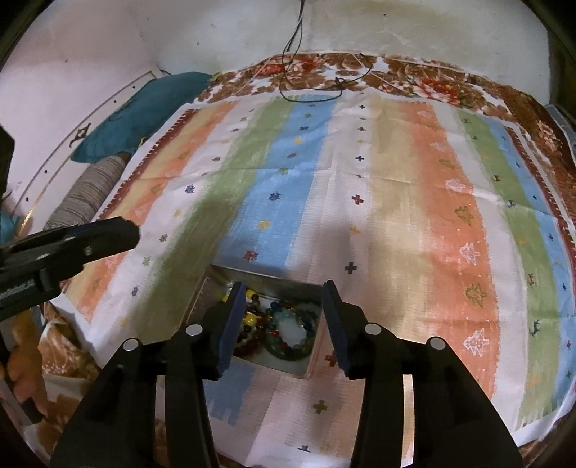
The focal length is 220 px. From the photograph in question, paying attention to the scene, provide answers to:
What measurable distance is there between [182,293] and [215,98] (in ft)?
2.586

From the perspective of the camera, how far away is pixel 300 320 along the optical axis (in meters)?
0.240

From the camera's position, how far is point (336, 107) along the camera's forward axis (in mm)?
514

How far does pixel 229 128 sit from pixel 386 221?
48.1cm

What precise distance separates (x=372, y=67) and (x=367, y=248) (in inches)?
28.91

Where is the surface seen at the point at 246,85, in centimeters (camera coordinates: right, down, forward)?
(-16.0, -59.0, 71.9)

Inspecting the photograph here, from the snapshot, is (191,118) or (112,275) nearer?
(112,275)

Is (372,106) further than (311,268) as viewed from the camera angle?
Yes

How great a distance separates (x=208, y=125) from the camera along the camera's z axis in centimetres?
60.3

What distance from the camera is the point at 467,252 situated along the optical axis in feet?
0.801

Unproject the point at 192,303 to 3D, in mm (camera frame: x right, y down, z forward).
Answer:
(-105, 75, 220)

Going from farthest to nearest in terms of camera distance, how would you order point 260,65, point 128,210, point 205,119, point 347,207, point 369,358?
point 260,65, point 205,119, point 128,210, point 347,207, point 369,358

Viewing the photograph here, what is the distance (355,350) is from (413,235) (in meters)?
0.262

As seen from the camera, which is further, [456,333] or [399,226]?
[399,226]

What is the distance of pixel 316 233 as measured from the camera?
312 millimetres

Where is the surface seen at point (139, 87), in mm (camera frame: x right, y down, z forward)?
(-779, -785, 776)

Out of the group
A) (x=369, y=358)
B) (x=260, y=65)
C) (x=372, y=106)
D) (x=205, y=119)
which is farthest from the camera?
(x=260, y=65)

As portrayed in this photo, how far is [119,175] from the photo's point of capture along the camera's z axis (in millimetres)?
557

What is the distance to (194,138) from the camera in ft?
1.895

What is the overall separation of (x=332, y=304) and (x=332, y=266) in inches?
7.33

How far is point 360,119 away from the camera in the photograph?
1.528 feet

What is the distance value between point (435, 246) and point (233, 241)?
29.9 centimetres

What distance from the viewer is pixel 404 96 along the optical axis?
522mm
